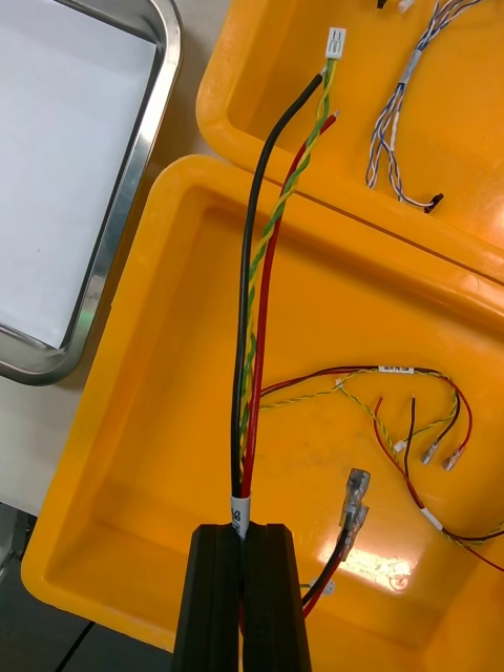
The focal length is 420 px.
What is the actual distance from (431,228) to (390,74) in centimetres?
11.3

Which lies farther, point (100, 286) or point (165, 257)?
point (100, 286)

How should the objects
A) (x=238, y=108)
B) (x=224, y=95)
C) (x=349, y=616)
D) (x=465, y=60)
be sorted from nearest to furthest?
(x=224, y=95), (x=238, y=108), (x=465, y=60), (x=349, y=616)

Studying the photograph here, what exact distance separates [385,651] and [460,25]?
45.2 centimetres

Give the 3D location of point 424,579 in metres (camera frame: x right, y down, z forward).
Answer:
(0.146, 0.196, 0.330)

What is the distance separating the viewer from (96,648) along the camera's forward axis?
1.554ft

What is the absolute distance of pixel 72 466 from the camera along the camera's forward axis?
0.829 ft

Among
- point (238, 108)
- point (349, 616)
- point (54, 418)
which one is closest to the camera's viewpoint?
point (238, 108)

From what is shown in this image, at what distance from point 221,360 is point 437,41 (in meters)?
0.241

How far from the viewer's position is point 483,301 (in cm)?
21.7

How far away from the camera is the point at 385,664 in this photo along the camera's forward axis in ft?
1.065

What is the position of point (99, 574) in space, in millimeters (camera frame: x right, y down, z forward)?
(-103, 172, 294)

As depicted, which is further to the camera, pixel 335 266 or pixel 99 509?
pixel 99 509

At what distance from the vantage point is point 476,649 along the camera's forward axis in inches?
11.97

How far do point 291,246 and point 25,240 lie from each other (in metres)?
0.184

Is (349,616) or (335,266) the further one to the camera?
(349,616)

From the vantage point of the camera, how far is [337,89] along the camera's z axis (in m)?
0.255

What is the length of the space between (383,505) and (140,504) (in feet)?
0.626

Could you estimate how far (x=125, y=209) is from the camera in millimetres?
251

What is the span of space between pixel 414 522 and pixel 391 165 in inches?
10.31

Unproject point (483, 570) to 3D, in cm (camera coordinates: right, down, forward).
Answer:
(18.8, 18.4, 32.0)

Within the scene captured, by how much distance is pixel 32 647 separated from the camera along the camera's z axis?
51.7 cm

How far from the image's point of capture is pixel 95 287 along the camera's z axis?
0.866 feet
